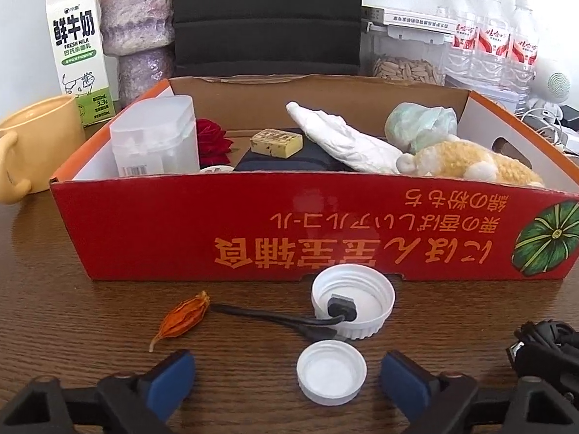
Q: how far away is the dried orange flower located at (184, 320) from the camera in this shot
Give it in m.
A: 0.172 m.
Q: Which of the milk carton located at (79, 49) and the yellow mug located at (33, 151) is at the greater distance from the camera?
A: That's the milk carton.
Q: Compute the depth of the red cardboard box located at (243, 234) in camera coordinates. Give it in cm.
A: The red cardboard box located at (243, 234) sits about 17.9 cm away.
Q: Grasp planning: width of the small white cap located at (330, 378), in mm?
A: Maybe 30 mm.
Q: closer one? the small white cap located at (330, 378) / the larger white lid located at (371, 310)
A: Closer: the small white cap
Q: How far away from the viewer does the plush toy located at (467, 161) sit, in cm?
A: It's about 18.4 cm away.
